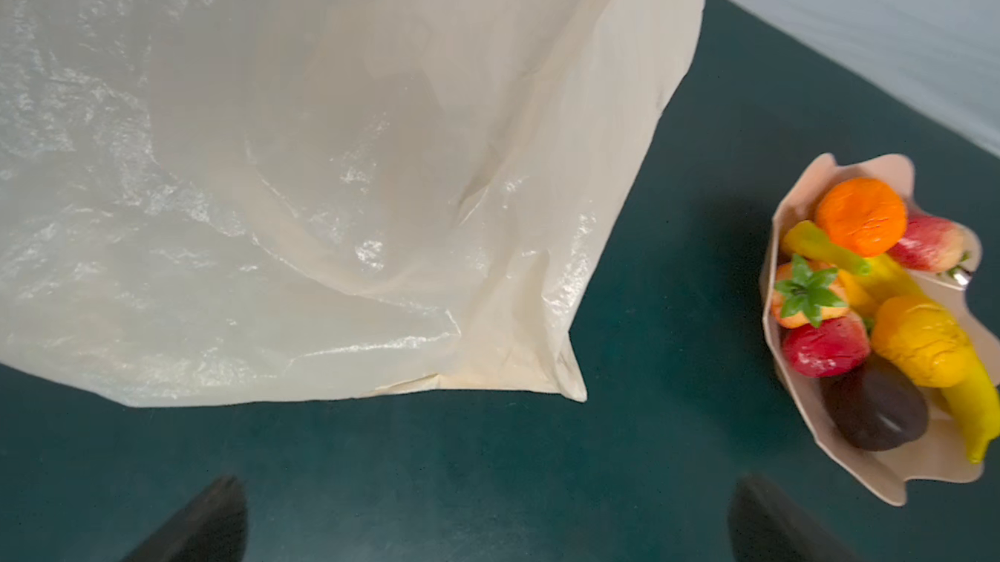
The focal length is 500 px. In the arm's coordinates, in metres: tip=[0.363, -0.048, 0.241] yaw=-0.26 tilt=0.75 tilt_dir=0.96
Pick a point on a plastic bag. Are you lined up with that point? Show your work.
Plastic bag: pixel (199, 208)
Spot straight below the gripper: (364, 403)
Gap right in the image ~ -0.082 m
Gap up in the image ~ 0.084 m
Image right, in the arm's axes = (cos(yaw), sin(yaw)) = (cos(-0.26), sin(-0.26)) = (0.966, -0.257)
Image up, in the arm's axes = (-sin(yaw), cos(yaw)) = (0.257, 0.966)
Move = gap right * image right + gap up * image up = -0.082 * (0.966, -0.257) + 0.084 * (0.257, 0.966) = (-0.058, 0.102) m
New position = tip + move = (0.363, -0.048) + (-0.058, 0.102) = (0.305, 0.054) m
Distance to move = sqrt((-0.058)**2 + 0.102**2) = 0.117 m
Lined up (within 0.02 m)? 0.117 >= 0.02, so no
